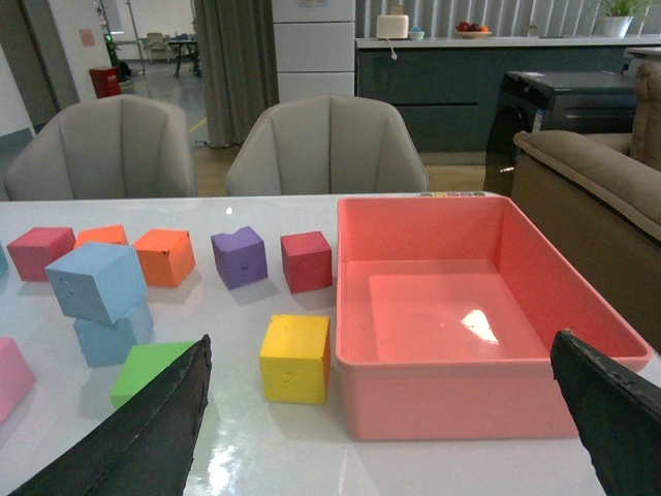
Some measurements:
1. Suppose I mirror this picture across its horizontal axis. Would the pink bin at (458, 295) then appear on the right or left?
right
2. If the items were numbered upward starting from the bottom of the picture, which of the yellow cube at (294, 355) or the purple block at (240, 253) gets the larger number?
the purple block
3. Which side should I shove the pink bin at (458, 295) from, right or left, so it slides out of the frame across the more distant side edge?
right
